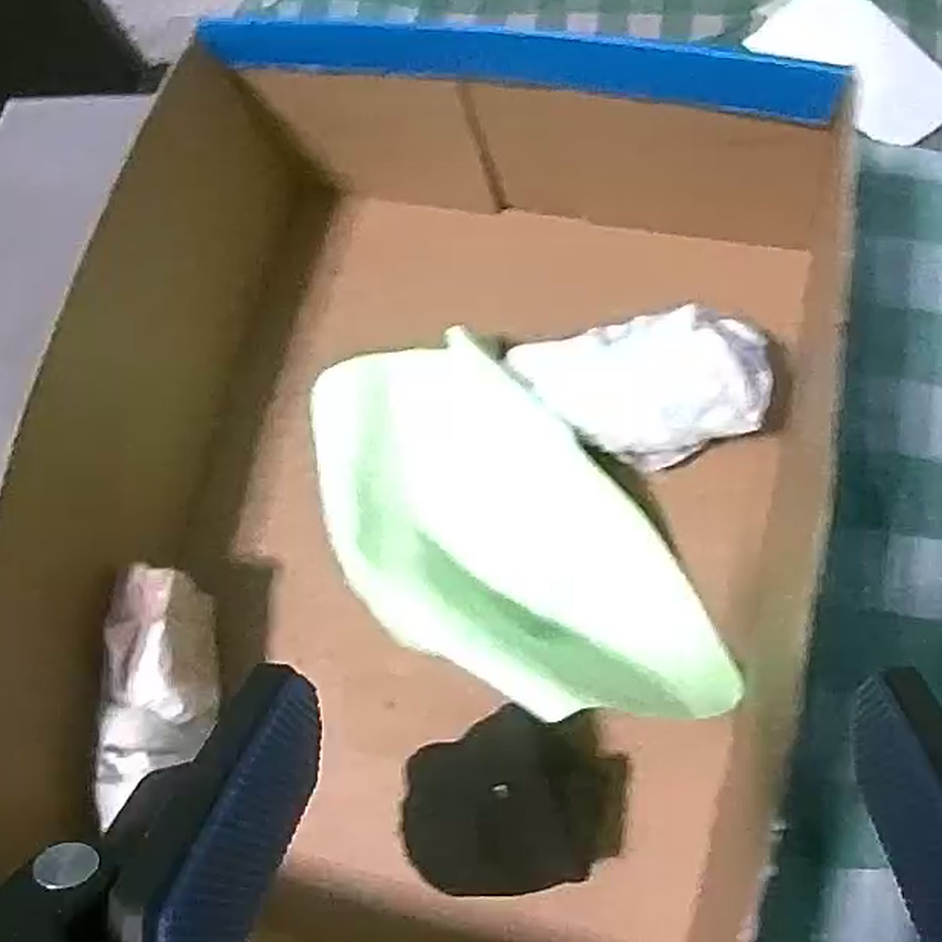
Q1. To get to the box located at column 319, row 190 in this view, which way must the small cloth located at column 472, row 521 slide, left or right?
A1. left

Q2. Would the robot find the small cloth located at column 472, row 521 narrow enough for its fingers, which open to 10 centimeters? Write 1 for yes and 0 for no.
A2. 1

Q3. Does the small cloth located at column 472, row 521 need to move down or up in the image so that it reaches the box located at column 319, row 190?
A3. up

